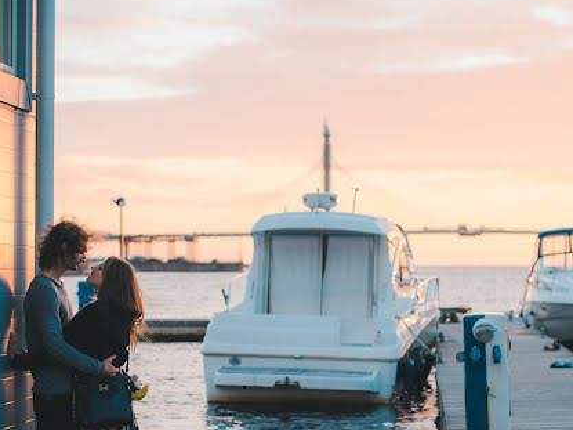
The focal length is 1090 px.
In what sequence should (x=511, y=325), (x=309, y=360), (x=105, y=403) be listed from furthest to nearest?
(x=511, y=325)
(x=309, y=360)
(x=105, y=403)

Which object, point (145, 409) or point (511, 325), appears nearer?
point (145, 409)

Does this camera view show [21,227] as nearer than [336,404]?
Yes

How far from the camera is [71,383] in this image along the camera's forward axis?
5744mm

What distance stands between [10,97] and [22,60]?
30 cm

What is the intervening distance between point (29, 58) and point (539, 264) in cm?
2984

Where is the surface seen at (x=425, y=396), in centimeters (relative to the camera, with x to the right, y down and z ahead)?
(258, 335, 2009)

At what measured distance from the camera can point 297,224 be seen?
61.0ft

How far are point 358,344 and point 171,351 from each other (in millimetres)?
13371

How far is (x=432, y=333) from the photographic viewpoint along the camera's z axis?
24513 millimetres

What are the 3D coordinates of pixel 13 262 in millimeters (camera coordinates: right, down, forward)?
(-1505, 260, 6036)

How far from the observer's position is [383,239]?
1919 centimetres

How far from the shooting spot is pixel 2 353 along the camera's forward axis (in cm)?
580

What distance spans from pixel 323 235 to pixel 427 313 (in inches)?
182

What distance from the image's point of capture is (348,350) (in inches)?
648

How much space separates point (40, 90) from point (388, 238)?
13660mm

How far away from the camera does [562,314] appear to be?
102 feet

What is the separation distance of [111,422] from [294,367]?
35.4 ft

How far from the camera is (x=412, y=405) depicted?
18.6 m

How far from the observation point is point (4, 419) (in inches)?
230

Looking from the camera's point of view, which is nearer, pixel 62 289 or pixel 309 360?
pixel 62 289

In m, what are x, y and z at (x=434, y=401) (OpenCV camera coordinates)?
(2.64, 3.33, 19.39)

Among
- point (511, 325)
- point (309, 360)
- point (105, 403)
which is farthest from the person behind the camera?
point (511, 325)
